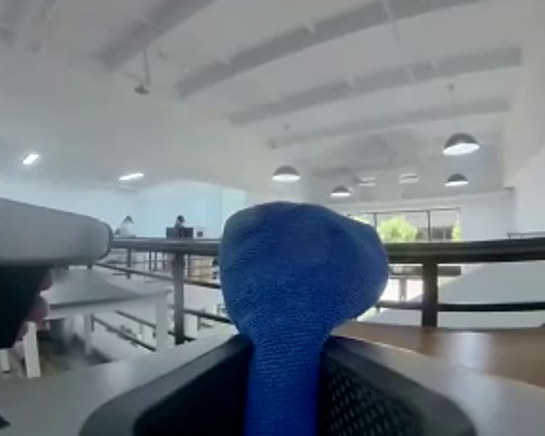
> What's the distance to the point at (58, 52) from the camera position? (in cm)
314.6cm.
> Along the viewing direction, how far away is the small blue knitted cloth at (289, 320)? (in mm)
97mm.
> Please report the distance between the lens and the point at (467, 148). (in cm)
343.1cm.
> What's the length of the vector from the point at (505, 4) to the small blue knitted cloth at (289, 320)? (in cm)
414.3cm.
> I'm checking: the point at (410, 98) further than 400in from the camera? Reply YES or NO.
NO.
